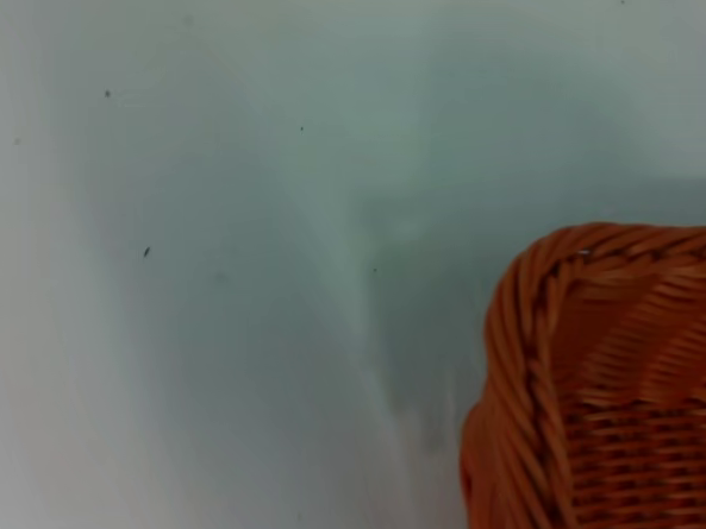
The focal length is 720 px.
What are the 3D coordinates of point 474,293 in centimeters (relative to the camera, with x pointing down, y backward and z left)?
(1.1, -27.9, -4.7)

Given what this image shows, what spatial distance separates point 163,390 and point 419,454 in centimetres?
9.2

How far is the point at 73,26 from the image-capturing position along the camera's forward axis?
27.7 cm

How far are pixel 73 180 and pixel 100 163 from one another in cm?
1.1

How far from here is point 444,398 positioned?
266 millimetres

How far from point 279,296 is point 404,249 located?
51 millimetres

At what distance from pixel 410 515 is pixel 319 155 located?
0.136 metres

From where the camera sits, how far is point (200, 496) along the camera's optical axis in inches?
9.54

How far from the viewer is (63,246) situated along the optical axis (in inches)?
10.09

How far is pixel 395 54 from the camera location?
299mm

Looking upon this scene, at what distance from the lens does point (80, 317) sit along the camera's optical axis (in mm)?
251

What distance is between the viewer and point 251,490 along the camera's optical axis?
0.806ft

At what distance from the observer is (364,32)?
299 millimetres

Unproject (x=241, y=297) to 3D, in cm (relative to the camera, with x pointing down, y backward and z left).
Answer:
(1.2, -26.3, 4.1)

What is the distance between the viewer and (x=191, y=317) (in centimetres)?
25.8

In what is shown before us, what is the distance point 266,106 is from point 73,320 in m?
0.107

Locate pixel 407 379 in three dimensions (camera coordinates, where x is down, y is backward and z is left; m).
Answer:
(0.042, -0.265, -0.020)

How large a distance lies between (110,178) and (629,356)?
0.639ft
